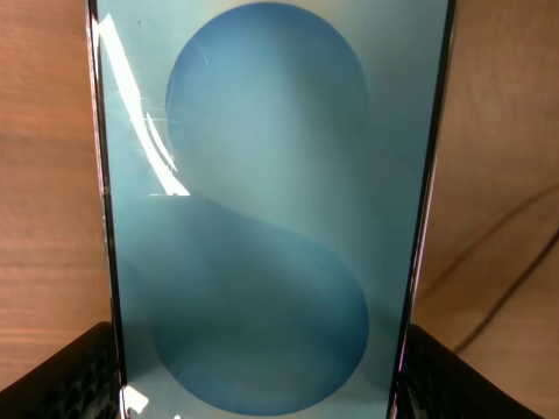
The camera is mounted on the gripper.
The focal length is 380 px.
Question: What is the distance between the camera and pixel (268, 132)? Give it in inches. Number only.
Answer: 3.2

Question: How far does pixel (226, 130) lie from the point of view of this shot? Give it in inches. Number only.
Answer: 3.2

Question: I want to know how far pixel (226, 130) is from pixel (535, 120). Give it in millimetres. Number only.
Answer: 234

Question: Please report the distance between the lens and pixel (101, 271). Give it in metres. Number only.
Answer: 0.226

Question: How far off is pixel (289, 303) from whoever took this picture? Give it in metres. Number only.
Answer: 0.091

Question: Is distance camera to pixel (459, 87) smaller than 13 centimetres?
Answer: Nope

